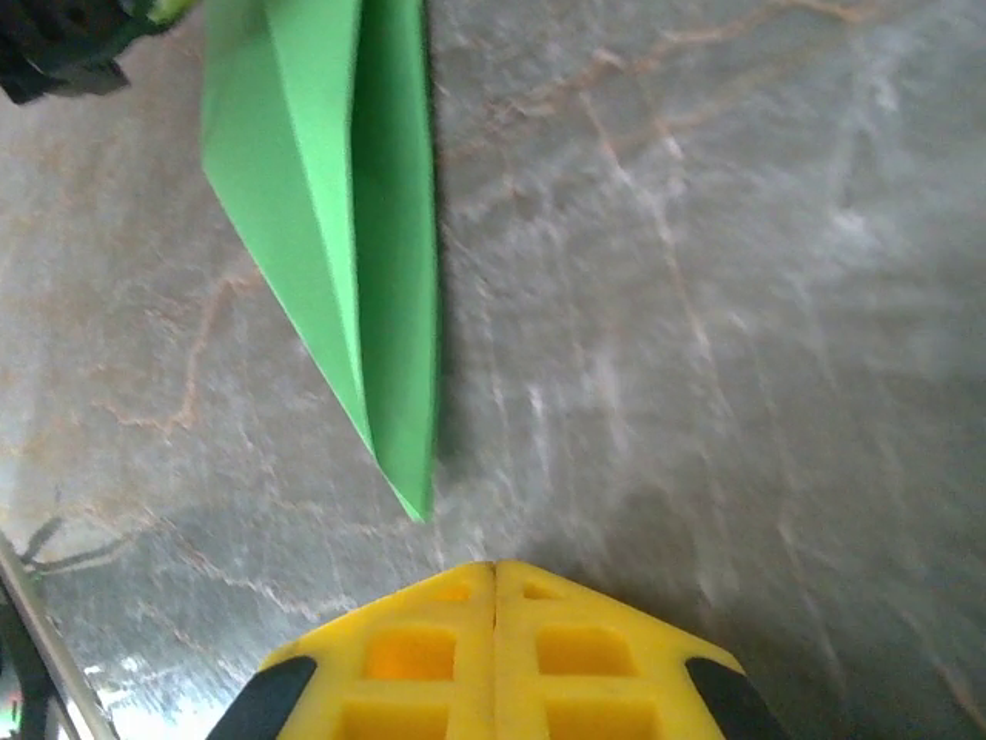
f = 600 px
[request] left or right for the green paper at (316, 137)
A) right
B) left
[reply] B) left
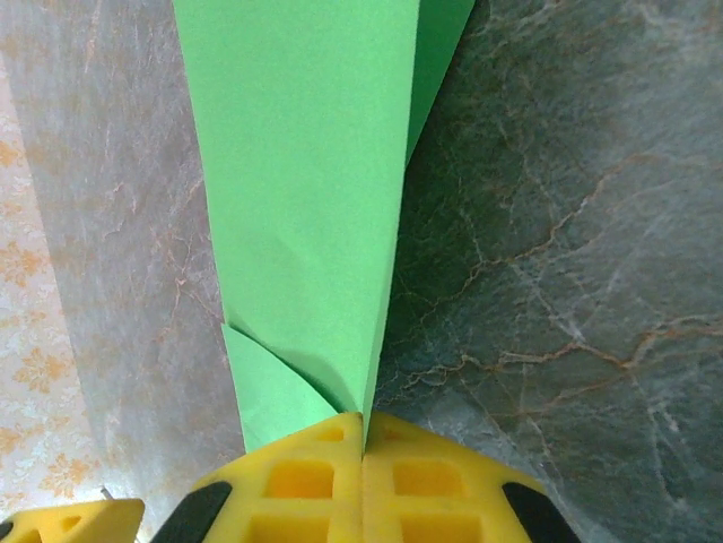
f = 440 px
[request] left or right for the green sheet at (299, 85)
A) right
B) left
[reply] B) left
